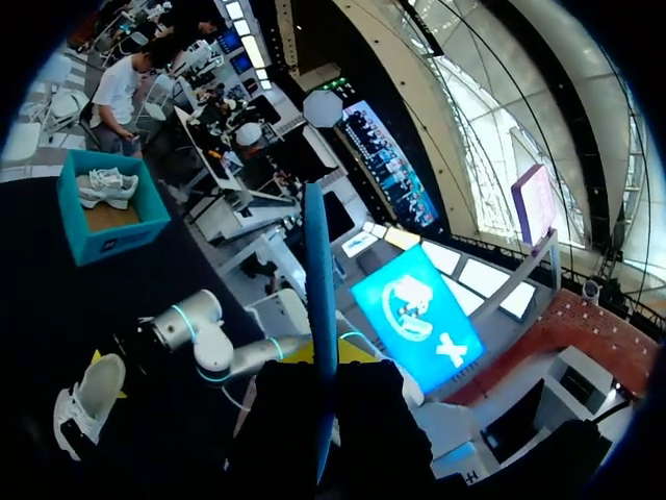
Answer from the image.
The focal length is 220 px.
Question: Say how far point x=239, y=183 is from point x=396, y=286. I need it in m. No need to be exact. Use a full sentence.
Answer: Taking depth into account, point x=239, y=183 and point x=396, y=286 are 2.0 meters apart.

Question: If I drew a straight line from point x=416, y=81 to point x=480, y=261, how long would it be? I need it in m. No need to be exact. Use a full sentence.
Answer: distance from point x=416, y=81 to point x=480, y=261 is roughly 4.8 meters

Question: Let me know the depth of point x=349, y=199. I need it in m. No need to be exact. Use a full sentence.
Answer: The distance from the camera to point x=349, y=199 comes out to 6.8 meters.

